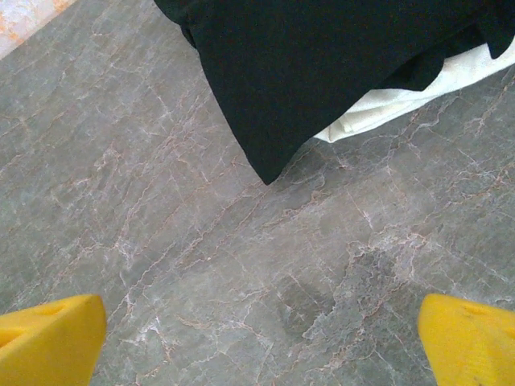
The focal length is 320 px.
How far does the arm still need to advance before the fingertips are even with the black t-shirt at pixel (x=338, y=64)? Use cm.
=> 11
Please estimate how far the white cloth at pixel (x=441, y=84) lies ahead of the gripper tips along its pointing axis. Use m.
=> 0.12
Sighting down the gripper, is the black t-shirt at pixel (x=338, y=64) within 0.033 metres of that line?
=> No
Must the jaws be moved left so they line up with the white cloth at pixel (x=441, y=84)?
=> No
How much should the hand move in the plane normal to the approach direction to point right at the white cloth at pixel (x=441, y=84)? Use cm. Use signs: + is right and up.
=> 10, 5
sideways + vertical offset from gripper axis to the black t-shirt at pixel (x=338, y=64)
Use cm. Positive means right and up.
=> 4, 6
